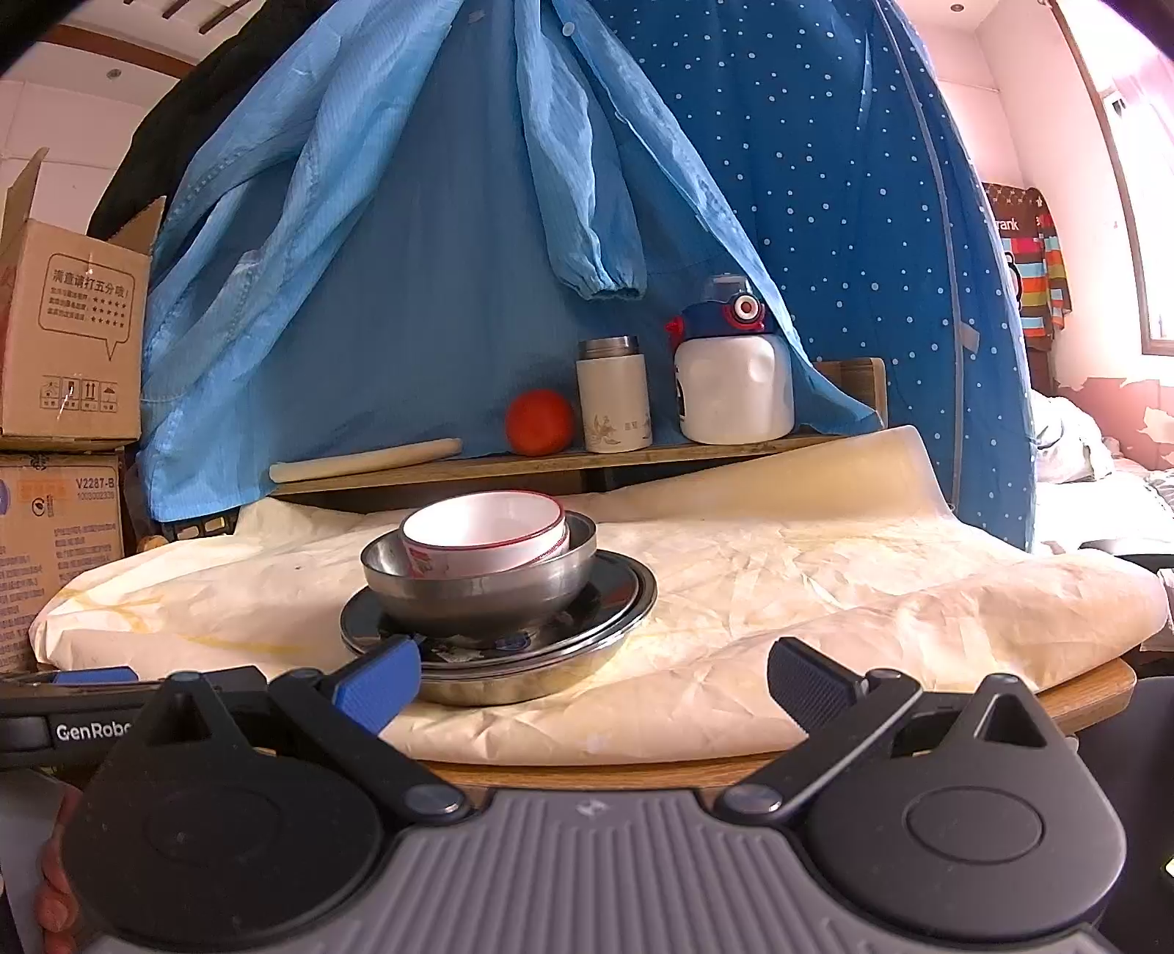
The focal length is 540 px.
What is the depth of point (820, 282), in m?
0.543
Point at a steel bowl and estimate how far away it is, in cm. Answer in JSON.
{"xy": [475, 607], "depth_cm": 23.7}
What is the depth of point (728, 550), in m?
0.392
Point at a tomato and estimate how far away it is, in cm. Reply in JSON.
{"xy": [540, 419], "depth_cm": 52.3}
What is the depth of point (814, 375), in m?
0.452
